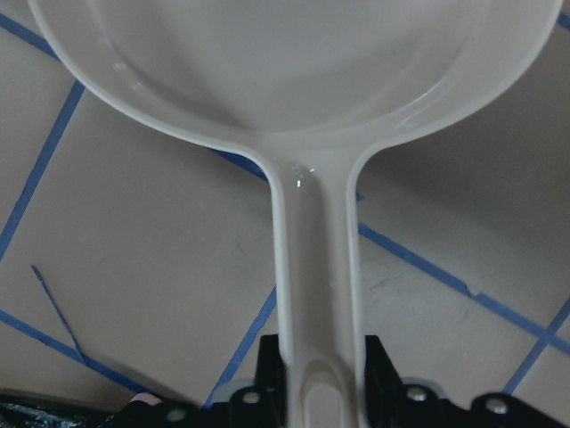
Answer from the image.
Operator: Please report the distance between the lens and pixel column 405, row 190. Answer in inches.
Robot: The depth of pixel column 405, row 190 is 14.3 in.
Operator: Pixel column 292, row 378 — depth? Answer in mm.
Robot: The distance between the lens and pixel column 292, row 378 is 145 mm.
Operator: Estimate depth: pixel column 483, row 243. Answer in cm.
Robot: The z-distance from the camera to pixel column 483, row 243 is 36.9 cm.
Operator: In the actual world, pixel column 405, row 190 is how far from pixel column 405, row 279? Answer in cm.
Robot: The distance separating pixel column 405, row 190 and pixel column 405, row 279 is roughly 8.1 cm.
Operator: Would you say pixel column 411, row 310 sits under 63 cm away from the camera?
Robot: Yes
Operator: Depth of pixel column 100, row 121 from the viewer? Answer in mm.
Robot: From the viewpoint of this photo, pixel column 100, row 121 is 356 mm away.
